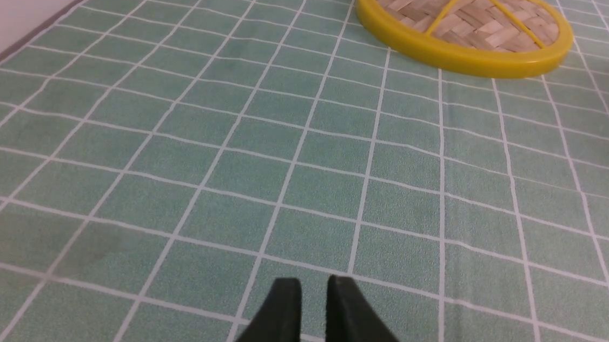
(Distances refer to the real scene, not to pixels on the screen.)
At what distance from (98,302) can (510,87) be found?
1.246ft

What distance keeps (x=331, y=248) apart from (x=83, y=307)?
0.135m

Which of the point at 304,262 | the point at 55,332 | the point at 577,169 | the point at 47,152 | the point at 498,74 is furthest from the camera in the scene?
the point at 498,74

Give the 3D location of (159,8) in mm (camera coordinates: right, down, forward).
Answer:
(-140, -157, 475)

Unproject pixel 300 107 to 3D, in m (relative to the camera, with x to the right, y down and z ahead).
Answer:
(-0.003, -0.050, 0.384)

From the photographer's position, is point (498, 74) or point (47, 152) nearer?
point (47, 152)

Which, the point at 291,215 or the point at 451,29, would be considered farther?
the point at 451,29

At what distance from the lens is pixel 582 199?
1.126 feet

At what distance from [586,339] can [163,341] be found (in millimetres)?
218

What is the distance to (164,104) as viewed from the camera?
0.368 m

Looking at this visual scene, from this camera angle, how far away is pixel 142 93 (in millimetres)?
373

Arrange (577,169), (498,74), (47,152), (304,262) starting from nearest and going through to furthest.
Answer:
1. (304,262)
2. (47,152)
3. (577,169)
4. (498,74)

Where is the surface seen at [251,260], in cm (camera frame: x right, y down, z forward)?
(-3.0, 5.0, 27.2)

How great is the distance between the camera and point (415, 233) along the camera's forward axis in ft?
0.989

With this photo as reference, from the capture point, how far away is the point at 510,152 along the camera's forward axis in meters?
0.374

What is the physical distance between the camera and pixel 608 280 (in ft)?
0.956

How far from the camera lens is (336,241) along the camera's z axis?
11.37 inches

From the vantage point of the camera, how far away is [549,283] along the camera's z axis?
0.934ft

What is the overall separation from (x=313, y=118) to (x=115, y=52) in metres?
0.180

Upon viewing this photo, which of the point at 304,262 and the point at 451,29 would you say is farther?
the point at 451,29

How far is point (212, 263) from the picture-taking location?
0.876 feet

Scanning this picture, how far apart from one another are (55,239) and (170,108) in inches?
5.31

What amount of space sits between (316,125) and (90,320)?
207 mm
